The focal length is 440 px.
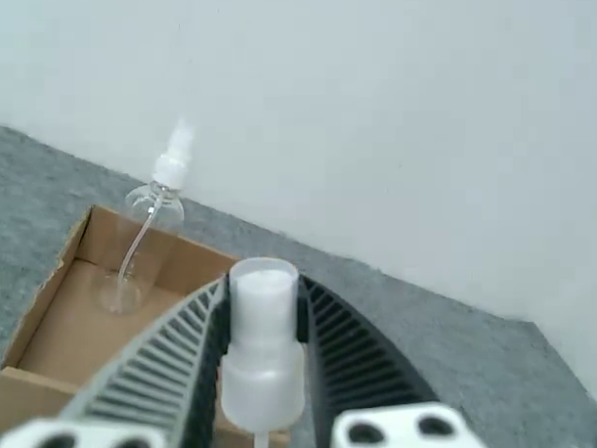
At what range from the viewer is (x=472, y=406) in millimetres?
499

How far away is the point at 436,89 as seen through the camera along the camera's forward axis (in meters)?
0.522

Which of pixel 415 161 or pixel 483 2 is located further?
pixel 415 161

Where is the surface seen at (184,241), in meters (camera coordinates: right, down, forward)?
(-0.093, 0.014, 0.357)

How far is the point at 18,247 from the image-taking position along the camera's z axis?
34.6 cm

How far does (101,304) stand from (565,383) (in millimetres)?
670

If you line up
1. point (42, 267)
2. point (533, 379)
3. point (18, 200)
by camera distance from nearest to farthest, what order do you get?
1. point (42, 267)
2. point (18, 200)
3. point (533, 379)

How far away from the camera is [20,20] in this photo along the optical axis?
1.335 feet

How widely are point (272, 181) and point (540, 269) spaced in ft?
1.583

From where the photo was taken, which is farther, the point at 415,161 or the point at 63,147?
the point at 415,161

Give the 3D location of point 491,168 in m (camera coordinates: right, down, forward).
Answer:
(0.262, -0.075, 0.601)

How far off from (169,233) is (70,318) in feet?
0.303

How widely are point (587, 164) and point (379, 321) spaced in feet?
1.235

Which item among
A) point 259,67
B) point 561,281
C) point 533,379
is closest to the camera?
point 259,67

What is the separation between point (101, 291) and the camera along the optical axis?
33.9 centimetres

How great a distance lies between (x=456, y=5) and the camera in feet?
1.542

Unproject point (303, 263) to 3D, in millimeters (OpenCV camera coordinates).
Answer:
(6, 51, 563)

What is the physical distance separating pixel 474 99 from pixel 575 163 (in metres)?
0.205

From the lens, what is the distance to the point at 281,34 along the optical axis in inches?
17.98

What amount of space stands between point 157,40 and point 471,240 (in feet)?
1.655

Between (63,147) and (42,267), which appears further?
(63,147)

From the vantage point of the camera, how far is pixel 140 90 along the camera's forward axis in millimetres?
462

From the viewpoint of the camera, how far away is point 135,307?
0.349m
